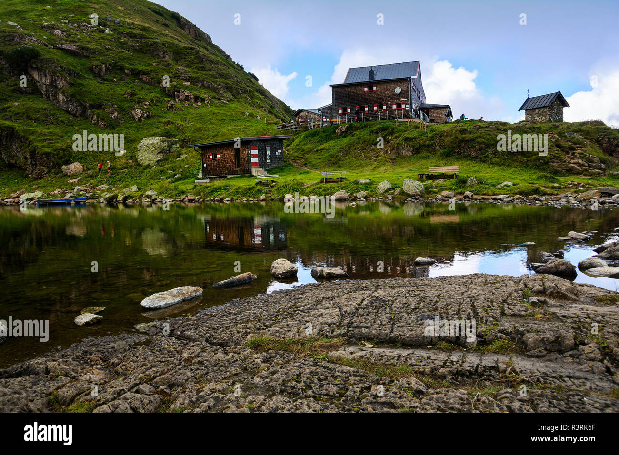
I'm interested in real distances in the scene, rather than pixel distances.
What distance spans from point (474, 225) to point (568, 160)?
31.5 meters

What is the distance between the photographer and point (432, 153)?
5328cm

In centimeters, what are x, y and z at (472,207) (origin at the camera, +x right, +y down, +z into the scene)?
(1502, -186, 3162)

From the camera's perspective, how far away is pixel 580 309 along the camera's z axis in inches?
291

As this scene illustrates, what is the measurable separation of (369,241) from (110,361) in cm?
1373

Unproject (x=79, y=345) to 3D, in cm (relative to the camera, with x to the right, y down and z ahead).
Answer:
(-533, 273, 794)

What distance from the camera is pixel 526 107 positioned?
214 feet

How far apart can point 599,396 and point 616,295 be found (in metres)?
4.84

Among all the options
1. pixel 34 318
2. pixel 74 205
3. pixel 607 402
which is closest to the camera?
pixel 607 402

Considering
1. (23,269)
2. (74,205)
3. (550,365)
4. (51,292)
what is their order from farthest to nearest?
(74,205) → (23,269) → (51,292) → (550,365)

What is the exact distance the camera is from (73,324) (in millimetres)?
9234

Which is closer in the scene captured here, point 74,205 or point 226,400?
point 226,400

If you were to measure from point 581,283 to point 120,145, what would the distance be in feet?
284

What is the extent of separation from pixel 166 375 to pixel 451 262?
37.6 ft

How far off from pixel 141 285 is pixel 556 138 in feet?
179

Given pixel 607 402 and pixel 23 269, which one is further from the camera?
pixel 23 269

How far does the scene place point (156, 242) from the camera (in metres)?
20.8

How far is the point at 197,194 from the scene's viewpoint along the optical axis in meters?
53.6

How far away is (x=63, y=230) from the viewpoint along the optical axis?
89.2ft

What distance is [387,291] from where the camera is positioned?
965 cm

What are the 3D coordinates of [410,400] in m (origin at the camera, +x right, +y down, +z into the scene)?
(1.42, 2.42, 4.81)

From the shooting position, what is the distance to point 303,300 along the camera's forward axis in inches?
388

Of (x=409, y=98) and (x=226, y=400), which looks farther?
(x=409, y=98)
